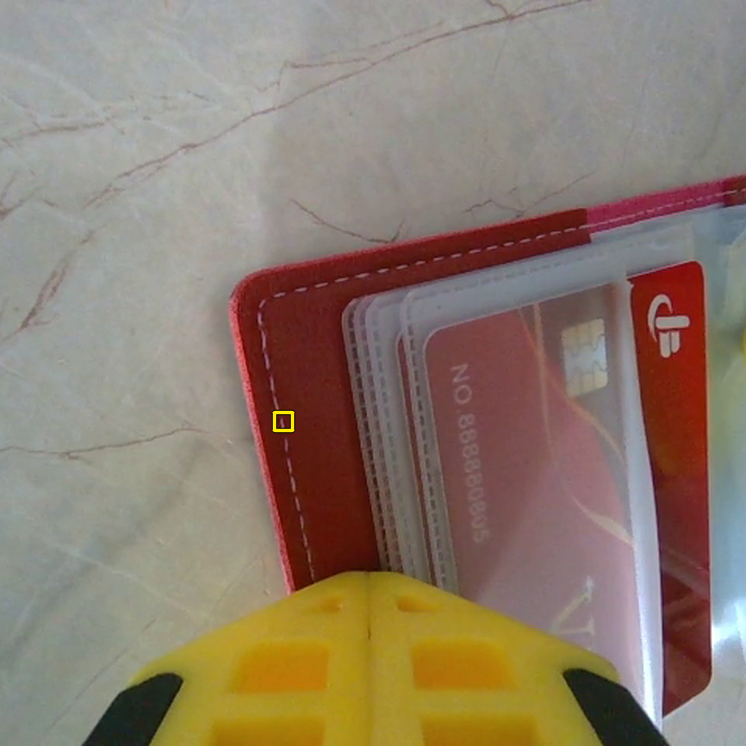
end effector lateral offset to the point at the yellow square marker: left by 0.5 in
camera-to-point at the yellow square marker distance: 3.3 in
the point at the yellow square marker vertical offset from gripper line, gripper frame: up by 1.2 in
